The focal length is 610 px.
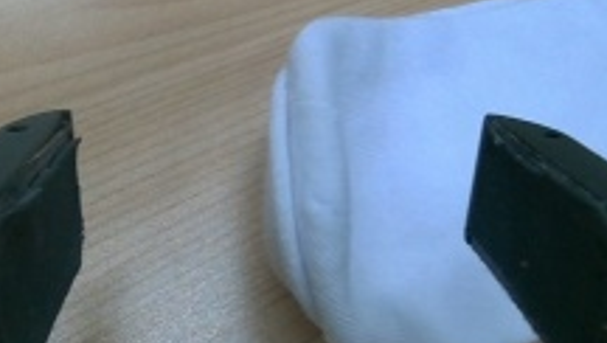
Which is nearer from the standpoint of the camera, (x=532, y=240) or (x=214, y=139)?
(x=532, y=240)

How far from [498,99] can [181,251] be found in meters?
0.09

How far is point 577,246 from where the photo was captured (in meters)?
0.08

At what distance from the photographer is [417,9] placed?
183 millimetres

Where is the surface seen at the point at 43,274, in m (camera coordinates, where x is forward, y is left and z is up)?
(0.083, 0.037, -0.015)

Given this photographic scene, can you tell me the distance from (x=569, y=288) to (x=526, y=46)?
3.90 inches

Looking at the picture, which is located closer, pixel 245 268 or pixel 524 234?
pixel 524 234

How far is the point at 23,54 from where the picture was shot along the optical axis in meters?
0.15

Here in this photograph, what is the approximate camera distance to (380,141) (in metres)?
0.14

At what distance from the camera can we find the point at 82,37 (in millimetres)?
156

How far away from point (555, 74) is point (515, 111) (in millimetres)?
18

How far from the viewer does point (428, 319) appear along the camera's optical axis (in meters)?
0.12

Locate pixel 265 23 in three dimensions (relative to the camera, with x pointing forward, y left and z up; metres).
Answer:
(0.170, 0.011, 0.041)

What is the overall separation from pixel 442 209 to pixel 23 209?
9.2 centimetres

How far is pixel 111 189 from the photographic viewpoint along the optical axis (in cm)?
13.7

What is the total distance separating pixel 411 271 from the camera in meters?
0.13

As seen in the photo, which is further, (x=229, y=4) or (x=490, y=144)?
(x=229, y=4)

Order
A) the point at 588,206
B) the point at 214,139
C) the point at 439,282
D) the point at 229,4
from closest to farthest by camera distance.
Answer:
the point at 588,206
the point at 439,282
the point at 214,139
the point at 229,4

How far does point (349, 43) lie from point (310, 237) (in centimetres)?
5.3

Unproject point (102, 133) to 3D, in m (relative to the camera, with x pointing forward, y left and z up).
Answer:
(0.143, 0.049, 0.009)

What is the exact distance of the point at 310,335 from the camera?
0.424 feet

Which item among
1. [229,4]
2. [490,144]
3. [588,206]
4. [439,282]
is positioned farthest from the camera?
[229,4]
